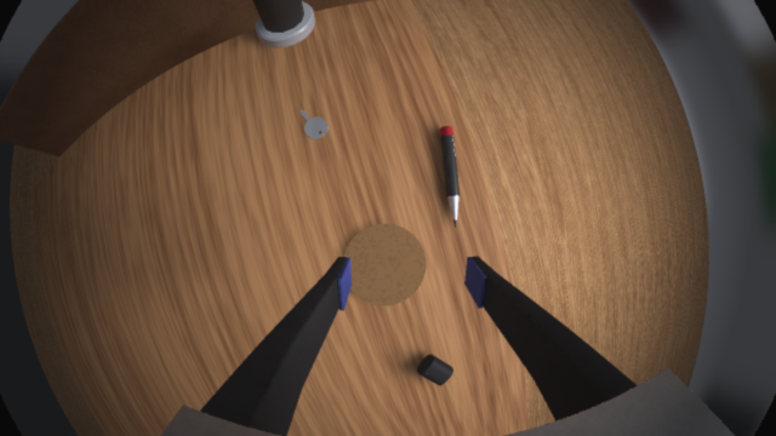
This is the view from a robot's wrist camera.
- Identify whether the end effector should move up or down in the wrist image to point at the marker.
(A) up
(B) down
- (A)
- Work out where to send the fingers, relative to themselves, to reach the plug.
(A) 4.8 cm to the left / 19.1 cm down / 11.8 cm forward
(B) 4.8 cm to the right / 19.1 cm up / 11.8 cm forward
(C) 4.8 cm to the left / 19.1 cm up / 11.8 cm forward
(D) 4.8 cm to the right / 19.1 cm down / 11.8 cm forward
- (D)
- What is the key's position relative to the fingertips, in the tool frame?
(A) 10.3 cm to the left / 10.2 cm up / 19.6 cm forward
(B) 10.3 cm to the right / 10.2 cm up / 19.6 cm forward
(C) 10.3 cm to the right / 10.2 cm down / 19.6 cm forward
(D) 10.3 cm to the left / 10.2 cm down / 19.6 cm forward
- (A)
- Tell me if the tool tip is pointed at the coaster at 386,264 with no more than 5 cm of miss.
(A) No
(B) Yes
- (A)
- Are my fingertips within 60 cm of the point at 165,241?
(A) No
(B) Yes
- (B)
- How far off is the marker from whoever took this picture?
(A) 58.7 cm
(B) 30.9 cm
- (B)
